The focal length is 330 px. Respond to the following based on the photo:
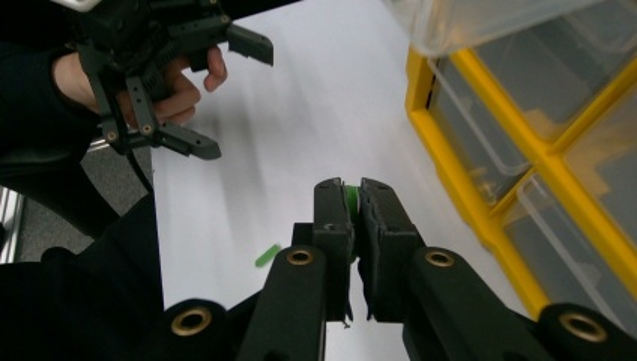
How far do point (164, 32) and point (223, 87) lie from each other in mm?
144

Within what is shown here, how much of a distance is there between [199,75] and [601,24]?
0.383 metres

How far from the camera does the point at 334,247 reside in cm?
7.4

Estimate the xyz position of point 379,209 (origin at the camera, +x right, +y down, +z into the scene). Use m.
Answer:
(0.016, 0.008, 0.085)

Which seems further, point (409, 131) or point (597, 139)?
point (409, 131)

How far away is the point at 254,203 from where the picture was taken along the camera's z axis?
1.049 ft

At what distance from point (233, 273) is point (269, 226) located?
0.052m

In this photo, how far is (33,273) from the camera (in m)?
0.333

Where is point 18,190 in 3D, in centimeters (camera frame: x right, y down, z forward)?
(-36.9, 1.2, 40.0)

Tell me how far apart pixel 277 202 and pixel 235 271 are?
0.074 m

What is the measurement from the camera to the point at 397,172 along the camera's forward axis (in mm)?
316

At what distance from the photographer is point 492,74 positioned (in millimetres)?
201

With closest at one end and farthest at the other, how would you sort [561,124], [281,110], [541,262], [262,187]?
[561,124] < [541,262] < [262,187] < [281,110]

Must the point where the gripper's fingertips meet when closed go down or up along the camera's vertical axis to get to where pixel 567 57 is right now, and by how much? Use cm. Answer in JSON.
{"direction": "up", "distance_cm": 6.3}

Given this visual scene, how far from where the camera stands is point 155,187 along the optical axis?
340 mm

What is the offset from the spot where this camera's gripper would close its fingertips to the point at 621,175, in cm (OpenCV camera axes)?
(12.6, -0.9, 3.3)

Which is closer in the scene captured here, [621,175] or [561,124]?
[621,175]

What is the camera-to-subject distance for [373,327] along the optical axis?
0.258m

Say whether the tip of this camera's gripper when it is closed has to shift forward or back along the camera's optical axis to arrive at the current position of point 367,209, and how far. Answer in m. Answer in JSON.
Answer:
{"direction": "back", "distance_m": 0.022}

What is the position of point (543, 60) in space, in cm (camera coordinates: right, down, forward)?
(11.4, -6.1, 16.5)

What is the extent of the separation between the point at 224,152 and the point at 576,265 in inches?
12.09

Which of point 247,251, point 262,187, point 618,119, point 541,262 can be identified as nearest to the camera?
point 618,119

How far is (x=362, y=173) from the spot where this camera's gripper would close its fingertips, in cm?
21.2

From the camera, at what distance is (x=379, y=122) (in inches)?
13.61

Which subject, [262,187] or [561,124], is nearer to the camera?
[561,124]

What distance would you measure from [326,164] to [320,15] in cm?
22.7

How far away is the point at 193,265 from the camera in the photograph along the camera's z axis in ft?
0.980
